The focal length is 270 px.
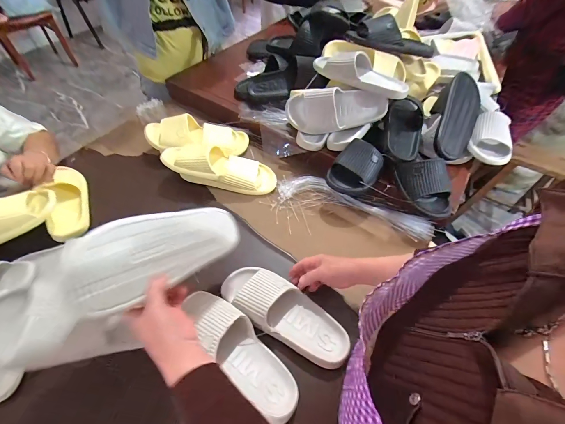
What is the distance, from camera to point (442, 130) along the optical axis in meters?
0.748

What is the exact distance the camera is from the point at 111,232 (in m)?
0.359

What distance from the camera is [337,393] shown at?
47.7 cm

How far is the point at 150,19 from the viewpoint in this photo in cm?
87.9

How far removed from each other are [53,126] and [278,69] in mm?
2076

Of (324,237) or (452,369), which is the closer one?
(452,369)

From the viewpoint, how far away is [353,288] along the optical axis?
1.771 feet

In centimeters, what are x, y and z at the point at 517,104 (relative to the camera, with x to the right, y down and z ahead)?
(102.3, -46.6, 118.2)

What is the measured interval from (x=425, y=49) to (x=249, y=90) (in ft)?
1.855

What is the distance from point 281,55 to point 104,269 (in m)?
0.842

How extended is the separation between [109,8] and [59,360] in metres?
0.991

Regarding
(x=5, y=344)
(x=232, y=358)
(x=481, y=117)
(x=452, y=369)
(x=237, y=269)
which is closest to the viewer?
(x=452, y=369)

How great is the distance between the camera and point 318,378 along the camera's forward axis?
49.0 centimetres

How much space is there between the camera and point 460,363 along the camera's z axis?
189 mm

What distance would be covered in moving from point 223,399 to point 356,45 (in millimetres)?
898

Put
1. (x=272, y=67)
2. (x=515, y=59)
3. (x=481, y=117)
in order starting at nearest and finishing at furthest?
(x=481, y=117)
(x=272, y=67)
(x=515, y=59)

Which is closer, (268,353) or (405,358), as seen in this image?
(405,358)

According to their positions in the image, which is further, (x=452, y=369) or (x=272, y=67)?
(x=272, y=67)

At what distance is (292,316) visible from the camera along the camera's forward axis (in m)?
0.542

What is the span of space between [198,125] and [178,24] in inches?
16.35

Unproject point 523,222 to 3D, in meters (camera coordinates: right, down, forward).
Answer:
(0.202, 0.009, 0.227)

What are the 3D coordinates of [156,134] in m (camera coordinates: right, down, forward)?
(-0.342, -0.209, 0.737)

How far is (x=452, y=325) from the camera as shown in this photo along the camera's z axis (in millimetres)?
221
